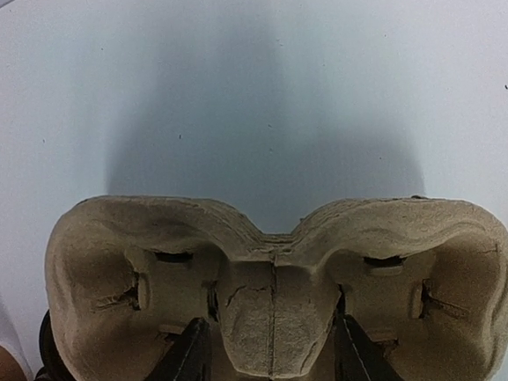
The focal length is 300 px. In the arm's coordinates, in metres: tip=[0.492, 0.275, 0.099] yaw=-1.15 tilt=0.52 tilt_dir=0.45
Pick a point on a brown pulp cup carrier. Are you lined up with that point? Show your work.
Brown pulp cup carrier: pixel (450, 283)
Going straight down, the gripper lands at: (275, 268)
Offset right in the picture ≈ 0.083 m
Offset up in the picture ≈ 0.002 m
Picture right, in the arm's axes = (cos(yaw), sin(yaw)) = (cos(-1.15), sin(-1.15)) = (0.408, -0.913)
Picture up, in the arm's axes = (-sin(yaw), cos(yaw)) = (0.913, 0.408)
Move = offset right × picture right + offset up × picture up = 0.083 × (0.408, -0.913) + 0.002 × (0.913, 0.408) = (0.036, -0.075) m
Goal = tip + move = (0.492, 0.275) + (0.036, -0.075) = (0.528, 0.200) m
Length of the move = √(0.036² + (-0.075)²) = 0.083 m
Lined up (within 0.02 m)? 0.083 ≥ 0.02, so no
